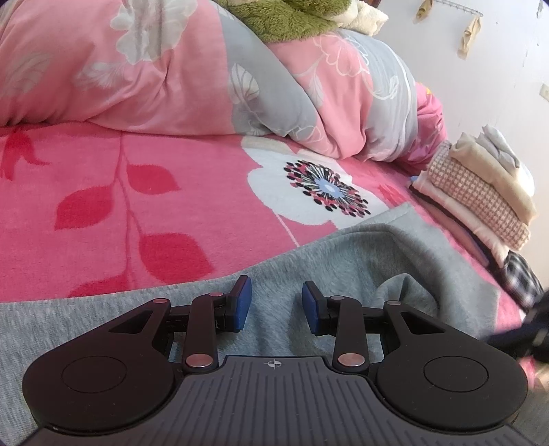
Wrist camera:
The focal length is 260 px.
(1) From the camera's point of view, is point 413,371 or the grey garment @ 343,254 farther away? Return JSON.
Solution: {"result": "grey garment @ 343,254"}
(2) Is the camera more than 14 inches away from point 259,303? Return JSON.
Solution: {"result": false}
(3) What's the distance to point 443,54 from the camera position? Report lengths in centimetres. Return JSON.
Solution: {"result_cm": 111.5}
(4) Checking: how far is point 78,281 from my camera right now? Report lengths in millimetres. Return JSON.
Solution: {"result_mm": 110}
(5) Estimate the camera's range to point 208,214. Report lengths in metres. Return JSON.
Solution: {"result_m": 0.205}
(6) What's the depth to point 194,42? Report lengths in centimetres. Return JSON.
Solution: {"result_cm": 21.3}
